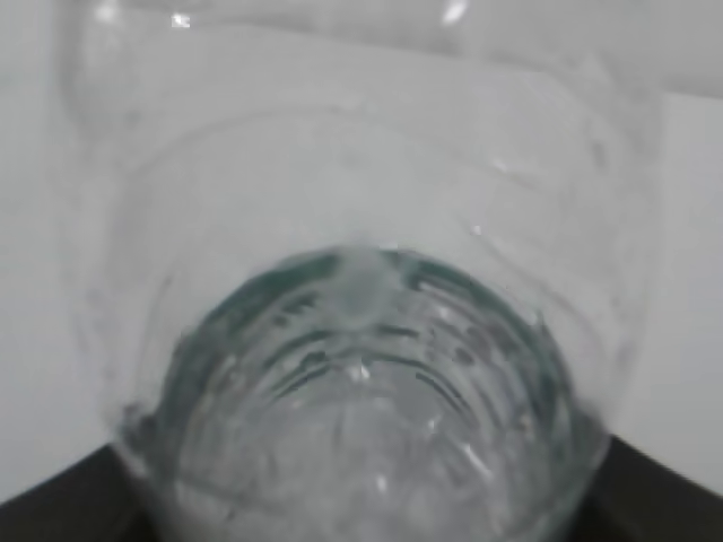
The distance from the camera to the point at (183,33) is 17 inches.
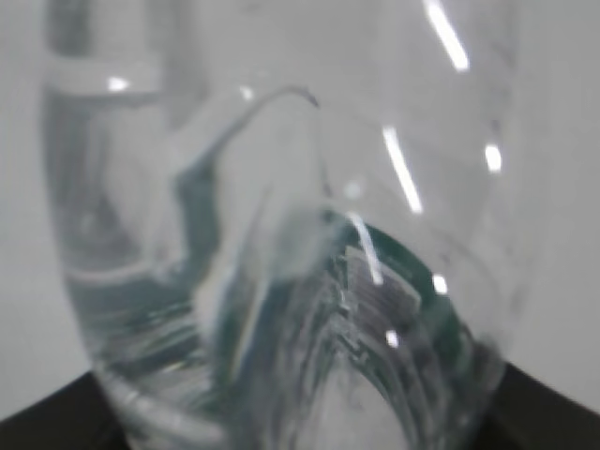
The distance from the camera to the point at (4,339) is 9 inches.
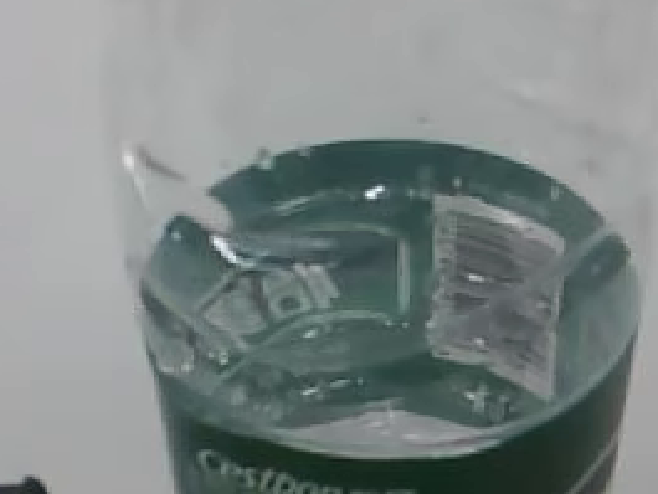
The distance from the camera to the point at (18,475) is 9 inches.
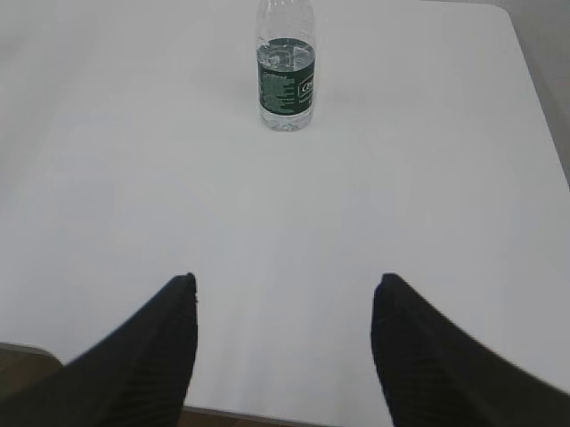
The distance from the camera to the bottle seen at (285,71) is 17 inches.
